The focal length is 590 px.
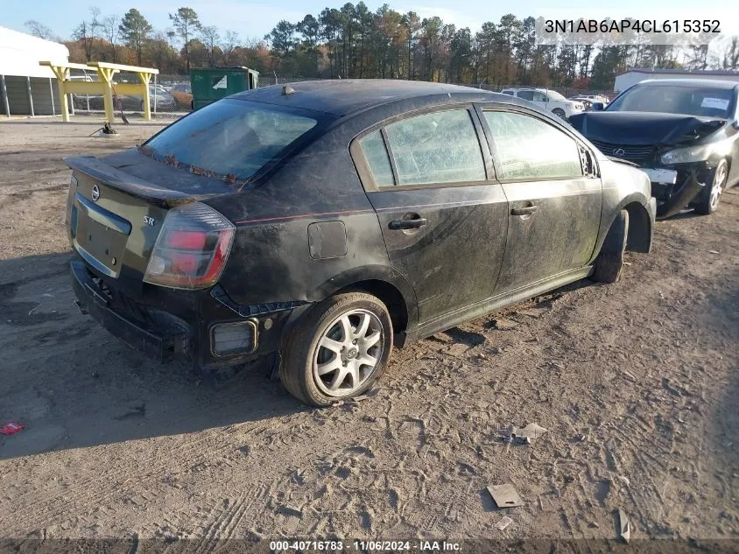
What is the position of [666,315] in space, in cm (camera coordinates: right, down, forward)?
(240, 31, 480)

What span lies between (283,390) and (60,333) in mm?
1768

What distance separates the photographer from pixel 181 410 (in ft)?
11.1

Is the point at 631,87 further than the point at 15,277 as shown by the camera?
Yes

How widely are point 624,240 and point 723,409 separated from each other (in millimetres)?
2115

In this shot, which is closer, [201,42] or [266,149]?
[266,149]

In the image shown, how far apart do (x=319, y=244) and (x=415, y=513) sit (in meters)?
1.36

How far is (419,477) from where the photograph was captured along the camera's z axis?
284cm

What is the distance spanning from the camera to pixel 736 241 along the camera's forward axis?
22.8ft

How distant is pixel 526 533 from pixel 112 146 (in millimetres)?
15443

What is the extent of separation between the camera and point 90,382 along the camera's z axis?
3.58 metres

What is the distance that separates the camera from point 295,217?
9.74 ft

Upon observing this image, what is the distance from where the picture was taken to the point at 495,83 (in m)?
54.3

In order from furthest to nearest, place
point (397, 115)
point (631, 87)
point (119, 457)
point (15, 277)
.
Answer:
point (631, 87) > point (15, 277) > point (397, 115) > point (119, 457)

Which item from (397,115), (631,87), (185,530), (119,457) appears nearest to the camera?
(185,530)

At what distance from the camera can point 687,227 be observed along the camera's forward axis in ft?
24.8

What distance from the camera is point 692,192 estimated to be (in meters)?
7.51

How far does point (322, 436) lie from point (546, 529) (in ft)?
3.93

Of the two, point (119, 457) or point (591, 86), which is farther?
point (591, 86)

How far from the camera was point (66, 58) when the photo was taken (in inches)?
1239

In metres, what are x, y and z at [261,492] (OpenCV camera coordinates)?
(-0.50, 0.99, 2.72)

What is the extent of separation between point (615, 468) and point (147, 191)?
2681 mm

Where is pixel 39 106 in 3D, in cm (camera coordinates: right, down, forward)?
(-1670, -865, 3011)
